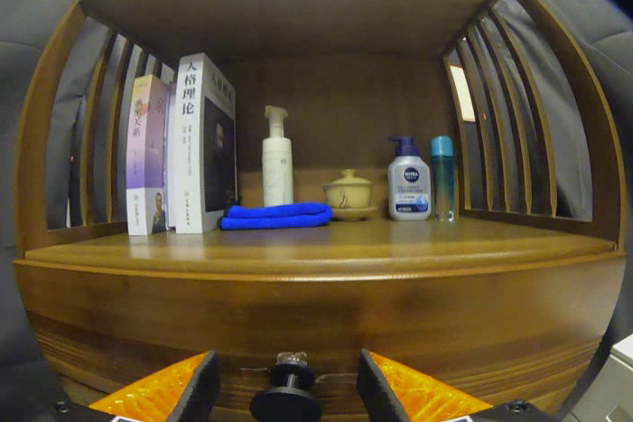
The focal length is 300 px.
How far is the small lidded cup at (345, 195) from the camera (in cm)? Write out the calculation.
Actual size: about 6.8 cm
Edges: (325, 196), (372, 194)
Size in pixels = sqrt((372 - 325)^2 + (196 - 194)^2) = 47 px
Distance = focal length * actual size / size in pixels = 300 * 6.8 / 47 = 43.4 cm
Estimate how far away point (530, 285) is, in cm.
14.3
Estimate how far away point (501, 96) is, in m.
0.287
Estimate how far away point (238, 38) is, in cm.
39.3
